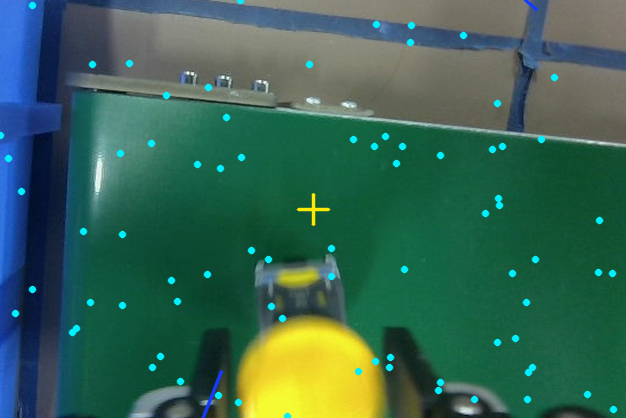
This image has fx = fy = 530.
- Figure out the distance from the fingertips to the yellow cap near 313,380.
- roughly 0.5 inches
